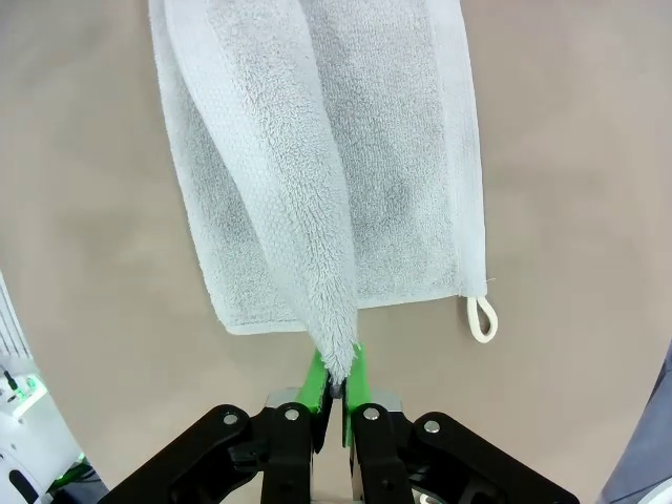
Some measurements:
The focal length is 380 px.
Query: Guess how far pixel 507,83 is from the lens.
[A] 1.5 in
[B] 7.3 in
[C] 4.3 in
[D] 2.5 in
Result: B
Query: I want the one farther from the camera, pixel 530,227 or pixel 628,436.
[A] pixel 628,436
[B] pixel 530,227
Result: A
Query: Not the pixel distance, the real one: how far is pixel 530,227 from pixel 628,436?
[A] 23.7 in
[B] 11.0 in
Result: B
